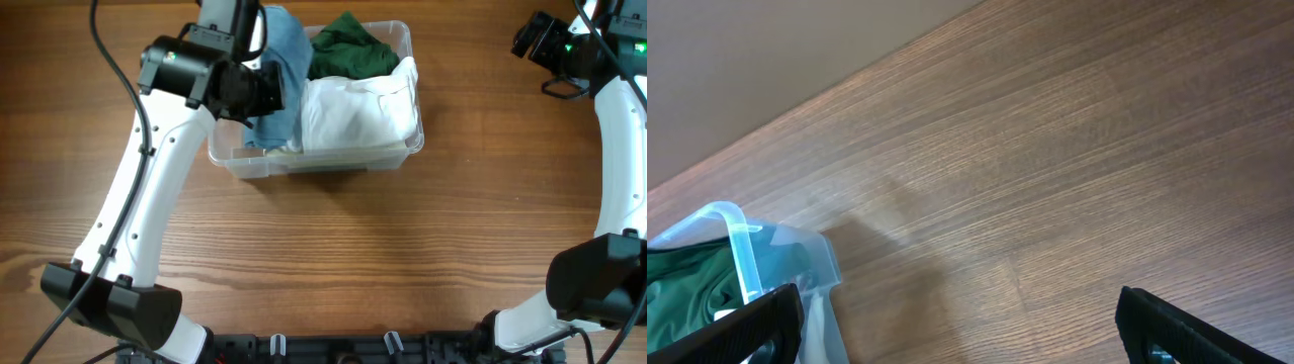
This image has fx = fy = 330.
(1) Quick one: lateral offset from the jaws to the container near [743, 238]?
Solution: 12.6 centimeters left.
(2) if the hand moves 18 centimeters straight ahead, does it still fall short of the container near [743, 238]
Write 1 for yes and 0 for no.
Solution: 0
